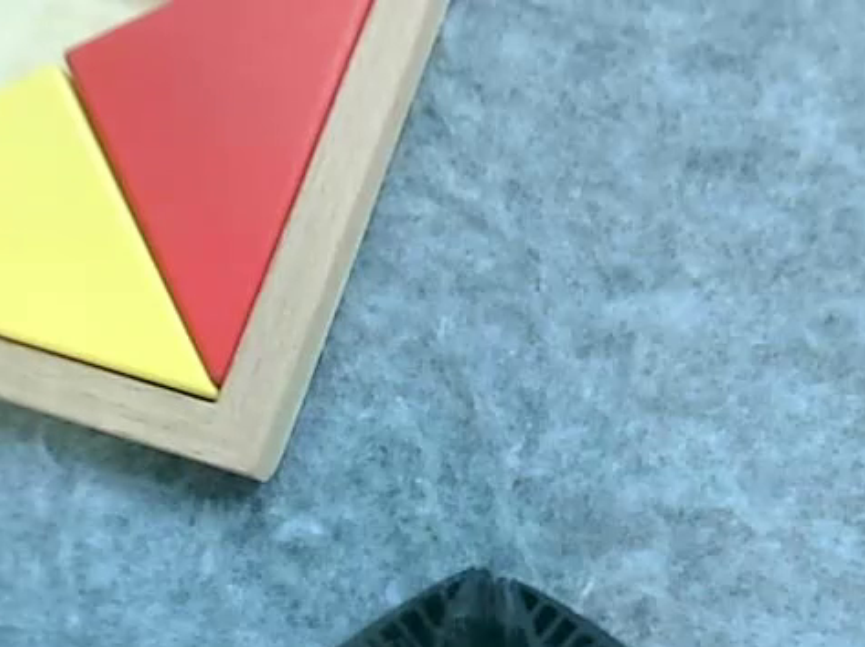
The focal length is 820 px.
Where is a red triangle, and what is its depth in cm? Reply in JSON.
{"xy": [205, 92], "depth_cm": 14.1}
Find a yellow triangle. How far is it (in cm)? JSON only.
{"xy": [46, 265], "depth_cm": 13.6}
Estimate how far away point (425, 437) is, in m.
0.139
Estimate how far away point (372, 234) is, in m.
0.146
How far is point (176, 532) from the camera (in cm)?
13.7
